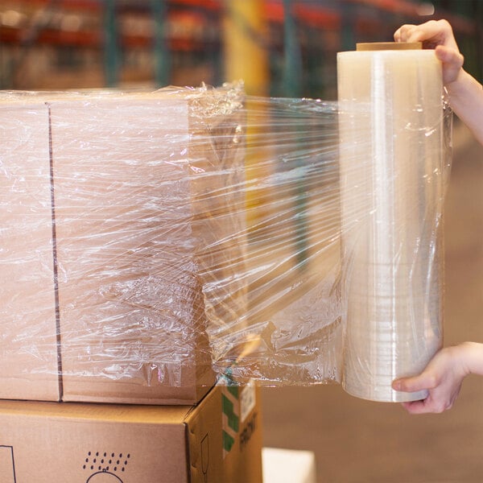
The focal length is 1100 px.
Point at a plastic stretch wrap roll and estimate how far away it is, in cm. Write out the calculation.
Pixel: (390, 216)
Edge pixels: (388, 400), (393, 50)
Span in the image = sqrt((393 - 388)**2 + (400 - 50)**2) = 350 px
Physical span ~ 45.6 cm
Depth = focal length * physical span / span in the image = 1100 * 45.6 / 350 = 143.3 cm
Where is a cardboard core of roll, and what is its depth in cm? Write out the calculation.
Pixel: (389, 46)
Edge pixels: (356, 46), (422, 45)
Span in the image = sqrt((422 - 356)**2 + (46 - 45)**2) = 66 px
Physical span ~ 8.5 cm
Depth = focal length * physical span / span in the image = 1100 * 8.5 / 66 = 141.7 cm
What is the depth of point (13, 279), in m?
1.549
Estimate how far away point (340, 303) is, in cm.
152.7
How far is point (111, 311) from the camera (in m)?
1.533
